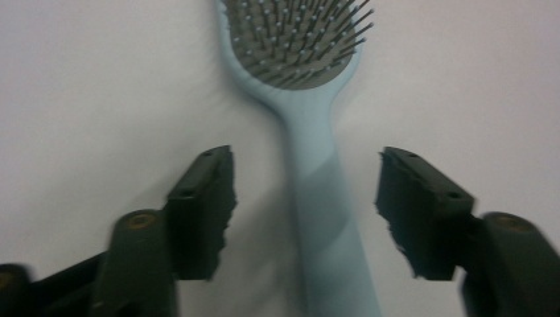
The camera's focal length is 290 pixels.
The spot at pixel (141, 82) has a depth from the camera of 152 millimetres.
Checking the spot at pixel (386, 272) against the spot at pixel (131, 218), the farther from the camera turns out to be the spot at pixel (386, 272).
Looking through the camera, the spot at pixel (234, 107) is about 153 millimetres away.
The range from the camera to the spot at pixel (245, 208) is 144 millimetres.
